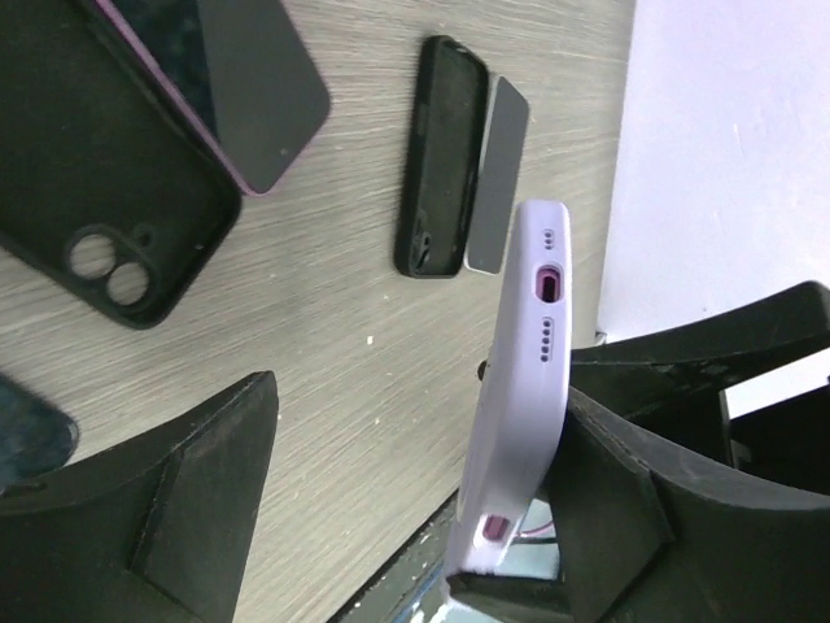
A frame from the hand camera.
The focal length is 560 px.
How much left-right adjustment before the fingers are lined up with the dark phone located at (440, 156), in millimeters?
That's 22 millimeters right.

fingertips to the empty black case located at (57, 169), forward component along the approach axis only, in millimeters?
73 millimeters forward.

How far away is the pink-rimmed phone located at (239, 78) from the hand's fingertips, in millimeters?
The pink-rimmed phone located at (239, 78) is 156 millimeters away.

how far in front of the tool tip is the dark phone located at (440, 156), along the approach
(in millimeters)
Around 236 millimeters forward.

Compute the lateral displacement of the empty black case located at (57, 169) from the center of the fingertips. (in millimeters)
114 millimeters left or so.

